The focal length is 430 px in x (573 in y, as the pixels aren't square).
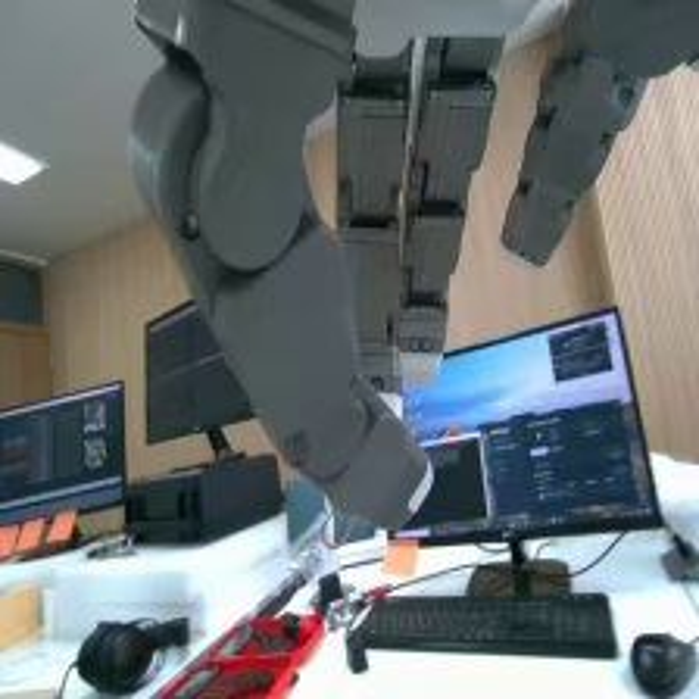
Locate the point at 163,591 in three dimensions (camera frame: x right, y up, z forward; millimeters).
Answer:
(-439, -423, 979)

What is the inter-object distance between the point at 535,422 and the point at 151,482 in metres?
1.011

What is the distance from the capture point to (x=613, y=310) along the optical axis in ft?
2.776

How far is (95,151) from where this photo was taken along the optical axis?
2.779 m

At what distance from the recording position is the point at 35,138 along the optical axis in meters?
2.613

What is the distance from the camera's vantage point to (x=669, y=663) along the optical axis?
52.7 centimetres

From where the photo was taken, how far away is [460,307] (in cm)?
254.3

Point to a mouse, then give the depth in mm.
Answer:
[666,666], 526 mm

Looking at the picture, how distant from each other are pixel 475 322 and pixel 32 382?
11.967 ft

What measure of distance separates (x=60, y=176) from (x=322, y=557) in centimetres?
298.6

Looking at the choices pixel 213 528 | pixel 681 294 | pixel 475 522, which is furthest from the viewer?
pixel 681 294

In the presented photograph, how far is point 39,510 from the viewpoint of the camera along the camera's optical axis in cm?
141.8

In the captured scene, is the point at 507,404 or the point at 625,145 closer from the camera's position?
the point at 507,404

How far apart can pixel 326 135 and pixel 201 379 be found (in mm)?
2071

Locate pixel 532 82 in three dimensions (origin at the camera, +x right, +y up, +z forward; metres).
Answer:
(1.054, 1.186, 2.515)

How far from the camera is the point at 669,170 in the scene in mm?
2089

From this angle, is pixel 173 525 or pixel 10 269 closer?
pixel 173 525

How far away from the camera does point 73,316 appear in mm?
3651
